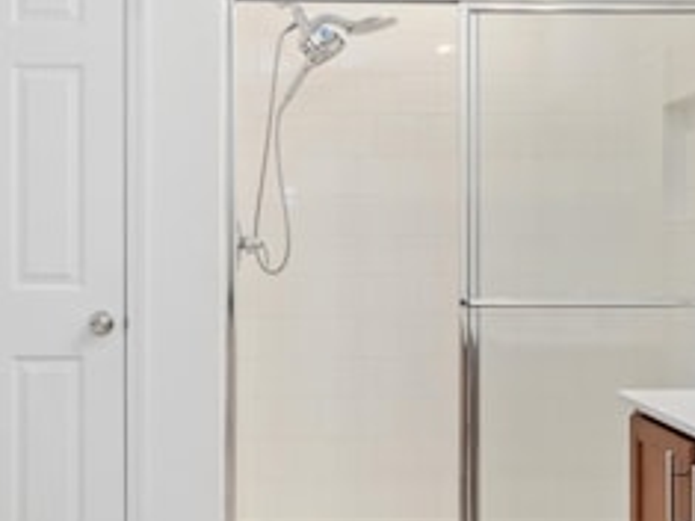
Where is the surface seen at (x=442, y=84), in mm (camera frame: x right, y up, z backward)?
(275, 531, -3109)

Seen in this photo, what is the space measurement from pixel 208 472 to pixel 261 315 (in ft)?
2.04

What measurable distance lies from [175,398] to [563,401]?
1.16 metres

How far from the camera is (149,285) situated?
2.70 metres

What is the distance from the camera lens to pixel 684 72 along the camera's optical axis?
9.99 feet

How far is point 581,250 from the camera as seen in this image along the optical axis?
9.91ft

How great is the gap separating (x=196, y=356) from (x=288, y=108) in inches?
36.4

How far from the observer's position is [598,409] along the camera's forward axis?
310 cm

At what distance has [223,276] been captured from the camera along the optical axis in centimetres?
275

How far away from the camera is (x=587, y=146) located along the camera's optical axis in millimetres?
3008

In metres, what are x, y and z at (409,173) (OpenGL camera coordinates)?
(0.20, 0.29, -3.44)

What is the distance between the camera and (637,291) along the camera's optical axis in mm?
3041

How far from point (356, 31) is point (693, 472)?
1605 mm

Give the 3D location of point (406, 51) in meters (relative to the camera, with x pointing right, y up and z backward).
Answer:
(0.17, 0.64, -3.16)

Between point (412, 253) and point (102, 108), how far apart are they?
49.0 inches

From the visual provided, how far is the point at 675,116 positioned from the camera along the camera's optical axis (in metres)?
3.04

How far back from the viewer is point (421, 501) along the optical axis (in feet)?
10.5
